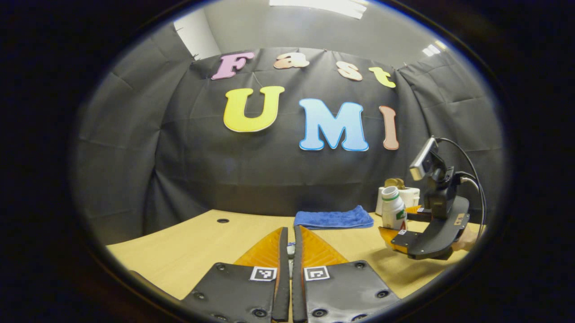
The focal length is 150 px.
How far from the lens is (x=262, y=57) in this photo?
0.431 meters
